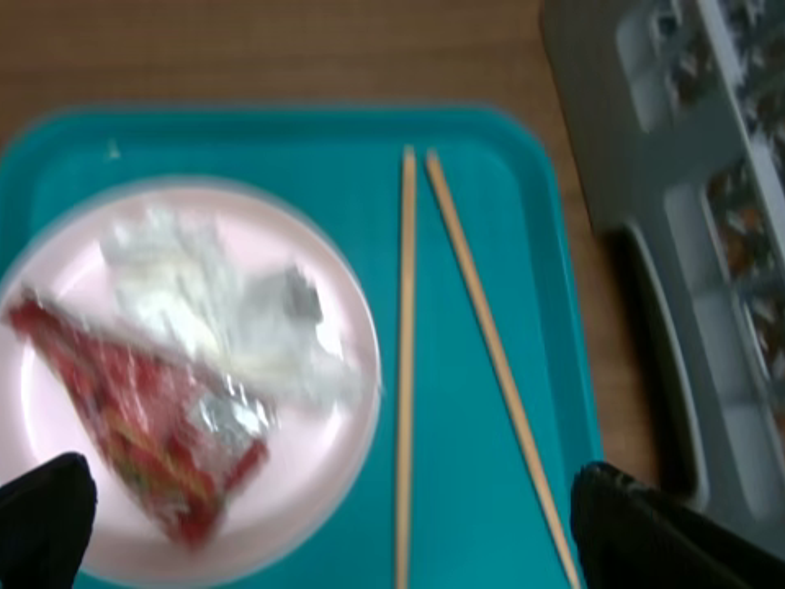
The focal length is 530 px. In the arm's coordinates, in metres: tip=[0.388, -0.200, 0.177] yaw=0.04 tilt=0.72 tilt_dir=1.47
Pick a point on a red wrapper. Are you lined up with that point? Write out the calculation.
Red wrapper: pixel (148, 416)
Where the gripper would land if lowered vertically: (292, 451)
Error right in the picture ≈ -0.068 m
Error up in the picture ≈ 0.016 m
Picture right, in the arm's axes = (cos(yaw), sin(yaw)) = (cos(0.04), sin(0.04)) = (0.999, 0.040)
Picture up, in the arm's axes = (-sin(yaw), cos(yaw)) = (-0.040, 0.999)
Move = error right × picture right + error up × picture up = -0.068 × (0.999, 0.040) + 0.016 × (-0.040, 0.999) = (-0.069, 0.013) m
Target = tip + move = (0.388, -0.200) + (-0.069, 0.013) = (0.319, -0.187) m
Distance to move = √((-0.069)² + 0.013²) = 0.070 m
Lined up (within 0.02 m)? 0.070 ≥ 0.02, so no
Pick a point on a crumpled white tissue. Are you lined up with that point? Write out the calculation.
Crumpled white tissue: pixel (221, 303)
Where the gripper would land if lowered vertically: (292, 451)
Error right in the picture ≈ -0.039 m
Error up in the picture ≈ 0.074 m
Picture right, in the arm's axes = (cos(yaw), sin(yaw)) = (cos(0.04), sin(0.04)) = (0.999, 0.040)
Picture up, in the arm's axes = (-sin(yaw), cos(yaw)) = (-0.040, 0.999)
Move = error right × picture right + error up × picture up = -0.039 × (0.999, 0.040) + 0.074 × (-0.040, 0.999) = (-0.042, 0.072) m
Target = tip + move = (0.388, -0.200) + (-0.042, 0.072) = (0.346, -0.128) m
Distance to move = √((-0.042)² + 0.072²) = 0.083 m
Lined up (within 0.02 m)? 0.083 ≥ 0.02, so no
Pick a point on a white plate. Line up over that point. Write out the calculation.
White plate: pixel (12, 386)
Where the gripper would land if lowered vertically: (292, 451)
Error right in the picture ≈ -0.134 m
Error up in the picture ≈ 0.028 m
Picture right, in the arm's axes = (cos(yaw), sin(yaw)) = (cos(0.04), sin(0.04)) = (0.999, 0.040)
Picture up, in the arm's axes = (-sin(yaw), cos(yaw)) = (-0.040, 0.999)
Move = error right × picture right + error up × picture up = -0.134 × (0.999, 0.040) + 0.028 × (-0.040, 0.999) = (-0.135, 0.023) m
Target = tip + move = (0.388, -0.200) + (-0.135, 0.023) = (0.253, -0.177) m
Distance to move = √((-0.135)² + 0.023²) = 0.137 m
Lined up to begin with (within 0.02 m)? 0.137 ≥ 0.02, so no
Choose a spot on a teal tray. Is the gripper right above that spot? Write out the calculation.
Teal tray: pixel (499, 164)
Where the gripper would land if lowered vertically: (292, 451)
Error right in the picture ≈ 0.119 m
Error up in the picture ≈ 0.164 m
Picture right, in the arm's axes = (cos(yaw), sin(yaw)) = (cos(0.04), sin(0.04)) = (0.999, 0.040)
Picture up, in the arm's axes = (-sin(yaw), cos(yaw)) = (-0.040, 0.999)
Move = error right × picture right + error up × picture up = 0.119 × (0.999, 0.040) + 0.164 × (-0.040, 0.999) = (0.112, 0.169) m
Target = tip + move = (0.388, -0.200) + (0.112, 0.169) = (0.500, -0.031) m
Distance to move = √(0.112² + 0.169²) = 0.203 m
Lined up (within 0.02 m)? 0.203 ≥ 0.02, so no
